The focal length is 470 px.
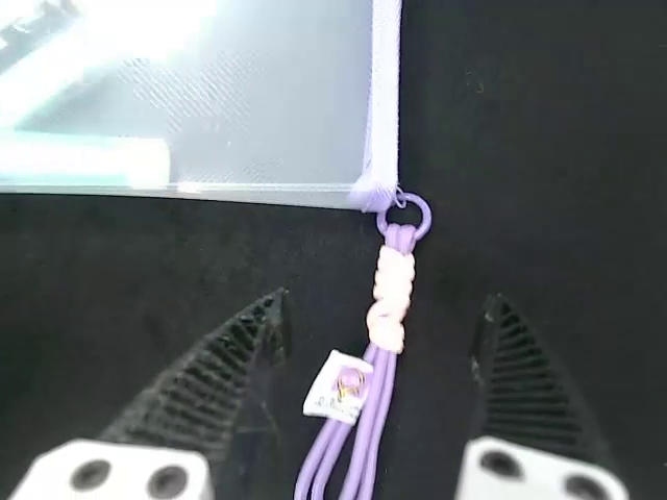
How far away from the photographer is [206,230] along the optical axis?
20.8 centimetres

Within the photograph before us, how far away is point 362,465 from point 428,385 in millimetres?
46

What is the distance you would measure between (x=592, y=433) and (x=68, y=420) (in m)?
0.203

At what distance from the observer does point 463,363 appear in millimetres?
218

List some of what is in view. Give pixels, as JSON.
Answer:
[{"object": "zip cord", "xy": [388, 280]}]

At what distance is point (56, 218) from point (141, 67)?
74mm

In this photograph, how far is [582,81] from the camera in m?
0.215

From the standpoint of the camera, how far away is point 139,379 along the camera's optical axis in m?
0.205

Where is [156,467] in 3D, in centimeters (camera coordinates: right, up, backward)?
(-2.7, -3.5, -7.6)

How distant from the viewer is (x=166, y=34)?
0.202 meters

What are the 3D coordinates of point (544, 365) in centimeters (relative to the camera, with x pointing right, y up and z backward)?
(4.9, -2.6, -10.6)

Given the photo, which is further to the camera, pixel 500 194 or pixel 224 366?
pixel 500 194

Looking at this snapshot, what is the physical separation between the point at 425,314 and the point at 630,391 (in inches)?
4.33

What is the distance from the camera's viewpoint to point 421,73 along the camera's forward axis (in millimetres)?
212

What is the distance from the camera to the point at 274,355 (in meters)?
0.120

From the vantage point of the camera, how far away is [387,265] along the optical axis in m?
0.213

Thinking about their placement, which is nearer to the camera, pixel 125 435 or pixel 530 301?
pixel 125 435
